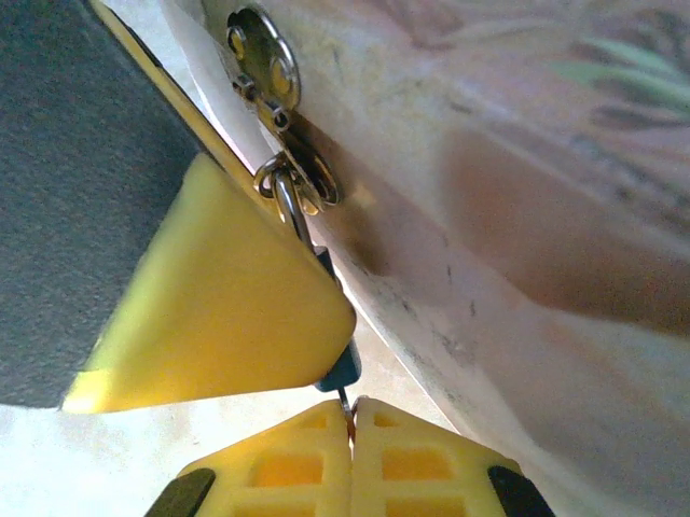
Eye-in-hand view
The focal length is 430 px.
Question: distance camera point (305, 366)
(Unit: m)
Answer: 0.065 m

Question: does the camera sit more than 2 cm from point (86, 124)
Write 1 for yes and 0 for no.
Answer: 1

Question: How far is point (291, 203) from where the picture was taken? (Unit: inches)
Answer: 3.2 in

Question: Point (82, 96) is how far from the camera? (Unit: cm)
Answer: 4.3 cm

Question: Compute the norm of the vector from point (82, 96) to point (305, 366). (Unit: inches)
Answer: 1.8 in

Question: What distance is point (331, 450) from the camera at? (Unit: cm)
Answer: 6.9 cm

